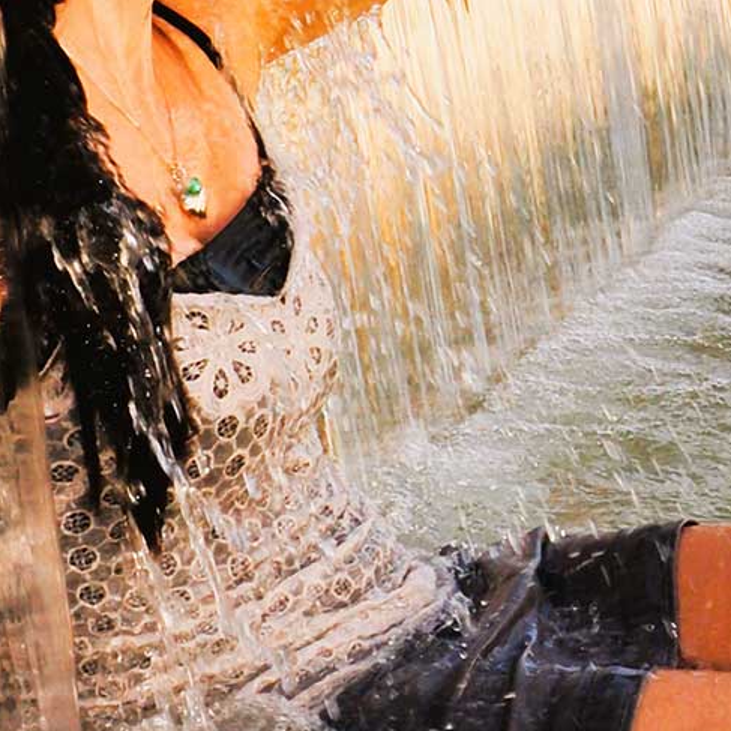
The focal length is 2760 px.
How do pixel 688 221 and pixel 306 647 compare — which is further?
pixel 688 221

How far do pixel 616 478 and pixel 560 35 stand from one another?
6.40 feet

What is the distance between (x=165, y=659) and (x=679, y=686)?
64 centimetres

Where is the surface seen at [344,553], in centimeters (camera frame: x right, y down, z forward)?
(-3, 24, 356)

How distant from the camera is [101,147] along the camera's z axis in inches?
133

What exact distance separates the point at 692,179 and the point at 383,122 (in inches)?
65.2

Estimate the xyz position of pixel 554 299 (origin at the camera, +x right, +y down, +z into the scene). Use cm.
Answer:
(41, -14, 593)

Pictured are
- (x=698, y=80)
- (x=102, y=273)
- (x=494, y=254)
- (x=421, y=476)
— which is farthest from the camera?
(x=698, y=80)

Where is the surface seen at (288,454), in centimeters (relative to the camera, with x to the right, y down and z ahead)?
(-10, 11, 351)

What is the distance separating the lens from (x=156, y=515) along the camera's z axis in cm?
332

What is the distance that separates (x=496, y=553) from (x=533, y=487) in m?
0.97

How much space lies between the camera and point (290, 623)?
11.4ft

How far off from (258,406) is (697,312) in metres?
2.45

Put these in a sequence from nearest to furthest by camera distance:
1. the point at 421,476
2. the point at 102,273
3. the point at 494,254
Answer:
the point at 102,273, the point at 421,476, the point at 494,254

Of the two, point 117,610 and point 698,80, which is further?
point 698,80

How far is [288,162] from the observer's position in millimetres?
4948

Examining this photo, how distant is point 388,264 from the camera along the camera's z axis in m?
5.34

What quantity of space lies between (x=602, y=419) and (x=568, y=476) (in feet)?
1.05

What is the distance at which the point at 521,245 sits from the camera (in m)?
5.94

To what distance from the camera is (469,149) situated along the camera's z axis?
5.86 meters

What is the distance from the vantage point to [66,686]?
3.45 metres

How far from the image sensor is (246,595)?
343 centimetres

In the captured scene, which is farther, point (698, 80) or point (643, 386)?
point (698, 80)
